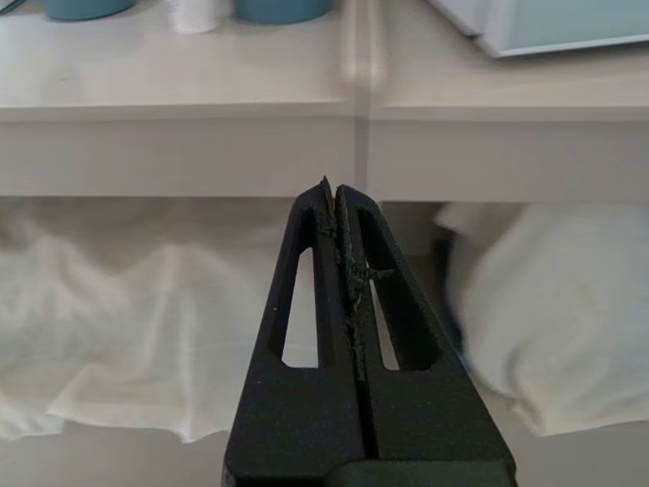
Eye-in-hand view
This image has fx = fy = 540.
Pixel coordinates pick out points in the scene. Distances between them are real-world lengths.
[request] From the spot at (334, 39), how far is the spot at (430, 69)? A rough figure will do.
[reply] roughly 11 cm
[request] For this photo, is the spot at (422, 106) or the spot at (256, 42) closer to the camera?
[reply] the spot at (422, 106)
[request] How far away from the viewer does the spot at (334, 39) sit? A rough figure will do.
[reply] roughly 55 cm
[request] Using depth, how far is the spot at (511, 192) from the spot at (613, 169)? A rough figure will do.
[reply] roughly 8 cm
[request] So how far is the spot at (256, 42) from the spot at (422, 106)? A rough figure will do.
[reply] roughly 21 cm
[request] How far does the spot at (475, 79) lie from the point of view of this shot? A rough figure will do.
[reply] roughly 48 cm
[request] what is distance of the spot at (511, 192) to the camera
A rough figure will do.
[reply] roughly 50 cm
